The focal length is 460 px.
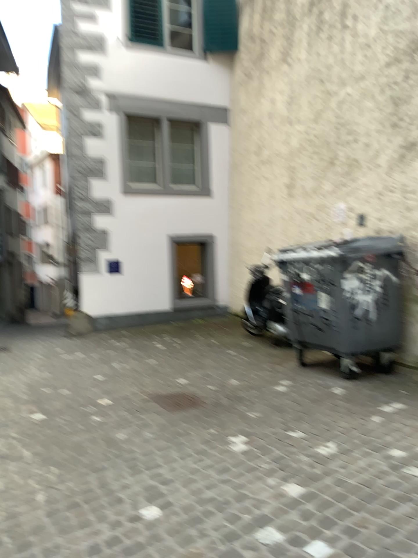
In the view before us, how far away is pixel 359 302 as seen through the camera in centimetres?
428

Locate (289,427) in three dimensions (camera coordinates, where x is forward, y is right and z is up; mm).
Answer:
(3363, 594, -1124)

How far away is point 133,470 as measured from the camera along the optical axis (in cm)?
294

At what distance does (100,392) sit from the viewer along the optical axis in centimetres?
456

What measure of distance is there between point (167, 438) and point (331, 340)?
1957 millimetres

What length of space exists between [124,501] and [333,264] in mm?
2795

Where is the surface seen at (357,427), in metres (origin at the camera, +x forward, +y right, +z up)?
(3.25, 1.05, -1.09)

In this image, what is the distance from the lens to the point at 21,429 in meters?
3.72

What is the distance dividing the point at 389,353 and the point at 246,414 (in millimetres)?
1564

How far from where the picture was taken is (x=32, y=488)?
287 centimetres

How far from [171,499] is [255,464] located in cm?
59

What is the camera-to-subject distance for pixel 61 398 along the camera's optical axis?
4363 millimetres

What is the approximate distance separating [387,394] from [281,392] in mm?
916

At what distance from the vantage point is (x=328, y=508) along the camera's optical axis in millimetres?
2291

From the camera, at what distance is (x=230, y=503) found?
7.87ft

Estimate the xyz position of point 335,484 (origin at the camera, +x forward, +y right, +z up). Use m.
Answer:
(2.51, 0.69, -1.14)

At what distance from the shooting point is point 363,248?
432cm
